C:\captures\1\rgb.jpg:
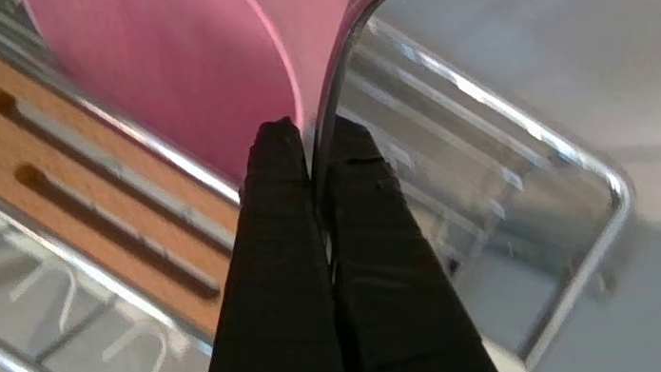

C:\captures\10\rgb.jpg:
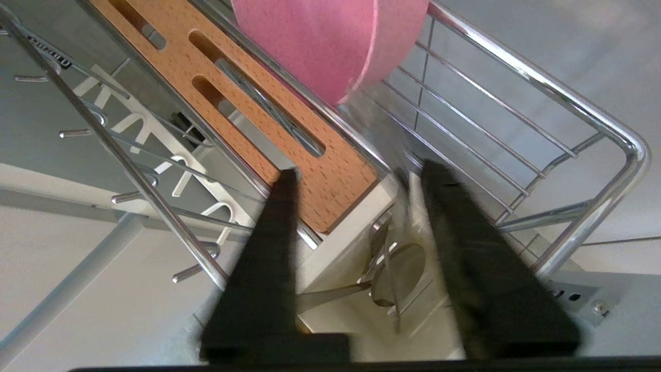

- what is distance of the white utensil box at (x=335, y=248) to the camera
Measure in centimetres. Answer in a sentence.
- In camera coordinates, the white utensil box at (x=335, y=248) has a depth of 15.3 cm.
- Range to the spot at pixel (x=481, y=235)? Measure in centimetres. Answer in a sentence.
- The camera's distance to the spot at pixel (x=481, y=235) comes out to 9.5 cm.
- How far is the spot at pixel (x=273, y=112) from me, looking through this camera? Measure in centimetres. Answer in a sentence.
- From the lens, the spot at pixel (x=273, y=112) is about 17.8 cm away.
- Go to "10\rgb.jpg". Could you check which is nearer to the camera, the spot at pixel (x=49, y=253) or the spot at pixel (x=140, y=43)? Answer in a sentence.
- Of the spot at pixel (x=49, y=253) and the spot at pixel (x=140, y=43), nearest the camera position is the spot at pixel (x=140, y=43).
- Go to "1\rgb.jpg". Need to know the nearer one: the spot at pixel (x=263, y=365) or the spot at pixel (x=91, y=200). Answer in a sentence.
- Looking at the spot at pixel (x=263, y=365) and the spot at pixel (x=91, y=200), what sits nearer the lens is the spot at pixel (x=263, y=365).
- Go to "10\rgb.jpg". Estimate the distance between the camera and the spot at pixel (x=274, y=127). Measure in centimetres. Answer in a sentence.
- The spot at pixel (x=274, y=127) sits 17.6 cm from the camera.
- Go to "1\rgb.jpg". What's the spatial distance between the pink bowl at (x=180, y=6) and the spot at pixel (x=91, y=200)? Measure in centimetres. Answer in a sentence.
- The distance from the pink bowl at (x=180, y=6) to the spot at pixel (x=91, y=200) is 8.8 cm.
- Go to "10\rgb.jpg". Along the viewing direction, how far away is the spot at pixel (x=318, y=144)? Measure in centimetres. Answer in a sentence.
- The spot at pixel (x=318, y=144) is at a depth of 17.0 cm.
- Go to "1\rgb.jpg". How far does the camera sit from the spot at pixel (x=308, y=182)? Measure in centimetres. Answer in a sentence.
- The camera is separated from the spot at pixel (x=308, y=182) by 12.1 cm.
